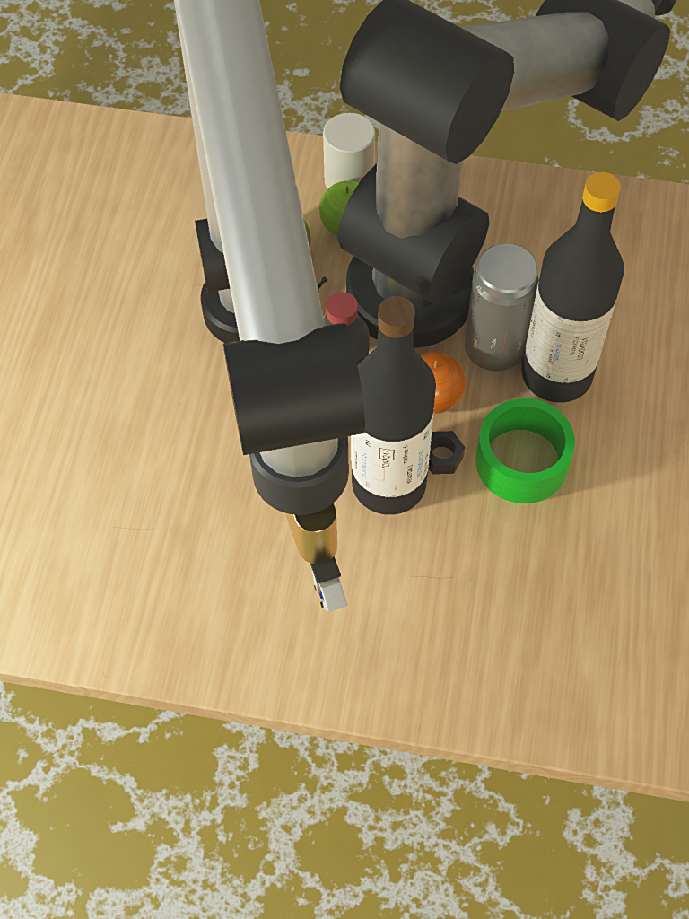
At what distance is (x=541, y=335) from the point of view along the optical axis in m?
1.320

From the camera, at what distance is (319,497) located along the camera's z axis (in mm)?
946

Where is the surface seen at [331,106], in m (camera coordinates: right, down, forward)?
(-0.023, -0.633, 2.410)

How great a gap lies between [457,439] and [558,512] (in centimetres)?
12.5

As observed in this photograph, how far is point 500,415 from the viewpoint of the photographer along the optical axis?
134.4cm

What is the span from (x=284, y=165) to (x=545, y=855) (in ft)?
3.880

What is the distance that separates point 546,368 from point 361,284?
0.224 metres

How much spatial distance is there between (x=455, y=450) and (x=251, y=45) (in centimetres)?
55.0

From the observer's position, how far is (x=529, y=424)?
1.377m

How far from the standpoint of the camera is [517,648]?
1.275 m

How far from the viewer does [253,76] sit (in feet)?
2.954

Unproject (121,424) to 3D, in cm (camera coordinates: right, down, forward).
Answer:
(-23.2, -3.7, 139.6)

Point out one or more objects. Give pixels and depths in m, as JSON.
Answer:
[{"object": "jar", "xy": [501, 306], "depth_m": 1.312}, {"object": "nut", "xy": [449, 443], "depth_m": 1.368}]

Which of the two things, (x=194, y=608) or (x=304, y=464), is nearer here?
(x=304, y=464)

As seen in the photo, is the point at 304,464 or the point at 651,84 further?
the point at 651,84

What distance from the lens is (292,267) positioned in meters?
0.871

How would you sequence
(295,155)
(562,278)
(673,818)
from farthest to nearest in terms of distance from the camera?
(673,818)
(295,155)
(562,278)

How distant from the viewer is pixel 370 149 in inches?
58.04
